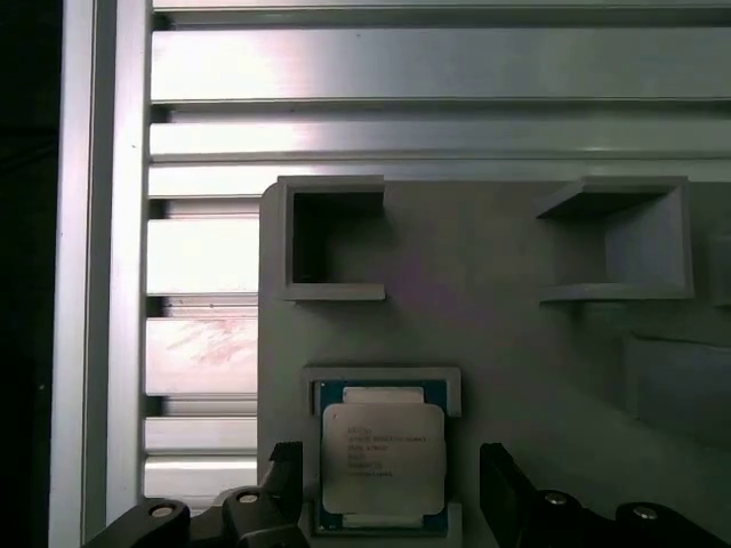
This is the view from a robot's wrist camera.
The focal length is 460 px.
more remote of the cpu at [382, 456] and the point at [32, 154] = the point at [32, 154]
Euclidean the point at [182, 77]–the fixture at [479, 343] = 16 cm
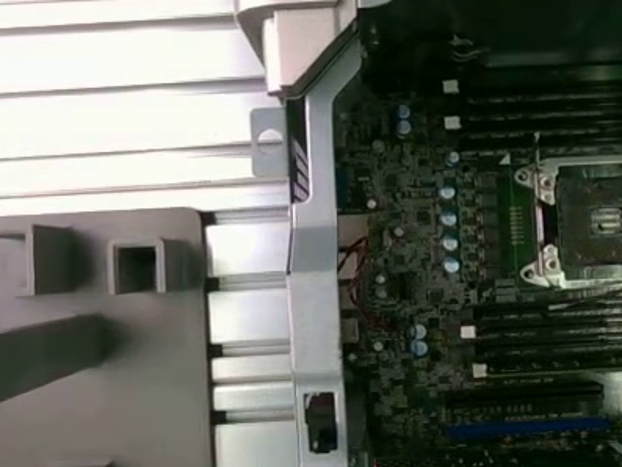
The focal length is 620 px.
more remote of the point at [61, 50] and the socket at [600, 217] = the point at [61, 50]
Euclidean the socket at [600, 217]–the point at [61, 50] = 34 cm
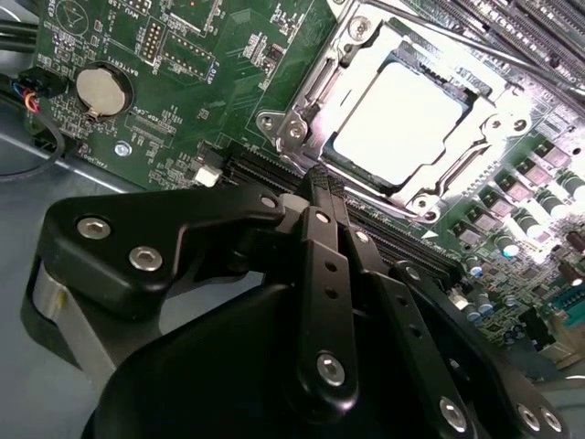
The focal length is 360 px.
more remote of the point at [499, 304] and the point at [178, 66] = the point at [499, 304]
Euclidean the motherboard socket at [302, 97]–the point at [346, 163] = 4 cm
